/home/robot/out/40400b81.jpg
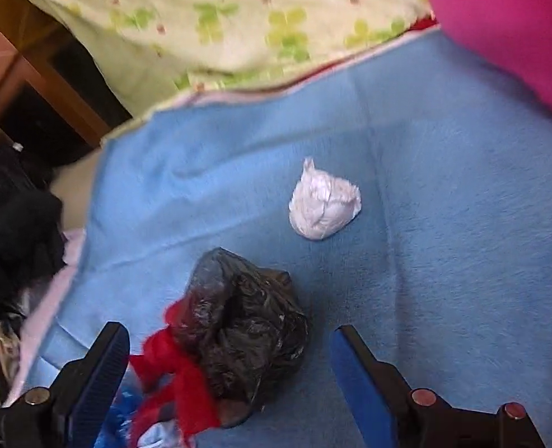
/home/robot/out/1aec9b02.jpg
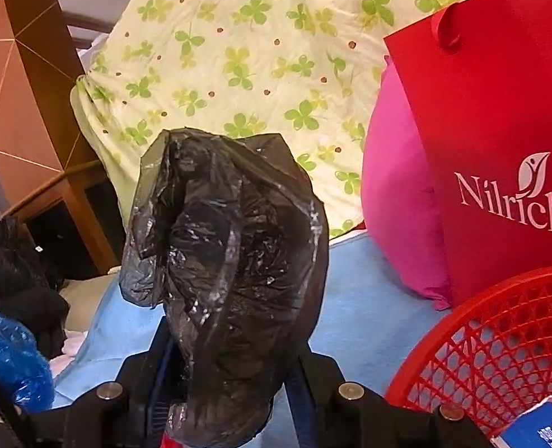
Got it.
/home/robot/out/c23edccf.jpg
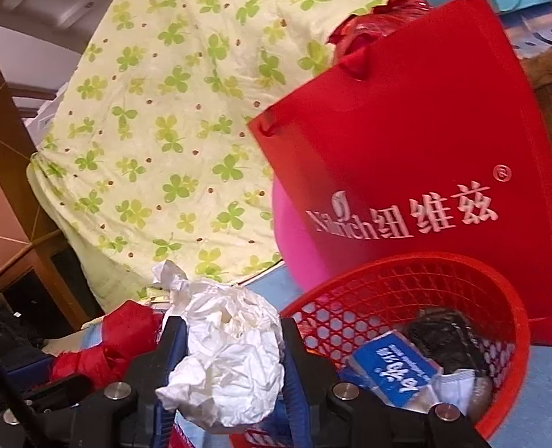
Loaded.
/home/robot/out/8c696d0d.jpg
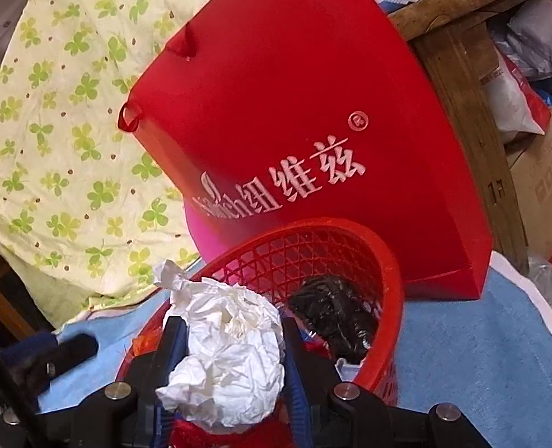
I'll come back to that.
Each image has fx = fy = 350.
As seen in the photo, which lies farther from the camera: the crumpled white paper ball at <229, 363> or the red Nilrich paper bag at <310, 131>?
The red Nilrich paper bag is deeper.
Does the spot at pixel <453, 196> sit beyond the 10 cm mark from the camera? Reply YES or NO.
YES.
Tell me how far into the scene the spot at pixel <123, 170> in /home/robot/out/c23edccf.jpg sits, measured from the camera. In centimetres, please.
Somewhere near 116.0 cm.
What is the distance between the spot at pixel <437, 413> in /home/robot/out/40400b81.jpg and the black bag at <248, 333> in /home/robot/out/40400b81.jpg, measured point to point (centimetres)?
Roughly 13.1 cm.
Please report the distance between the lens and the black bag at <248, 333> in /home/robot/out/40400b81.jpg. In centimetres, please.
It's roughly 18.6 cm from the lens.
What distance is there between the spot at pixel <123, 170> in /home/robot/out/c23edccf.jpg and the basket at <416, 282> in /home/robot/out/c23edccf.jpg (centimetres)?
The distance is about 112.3 cm.
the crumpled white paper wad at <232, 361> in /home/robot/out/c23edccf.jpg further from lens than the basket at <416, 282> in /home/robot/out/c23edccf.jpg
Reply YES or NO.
NO.
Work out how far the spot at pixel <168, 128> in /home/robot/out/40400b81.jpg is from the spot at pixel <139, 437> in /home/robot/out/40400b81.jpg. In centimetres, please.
About 46.7 cm, straight-line.
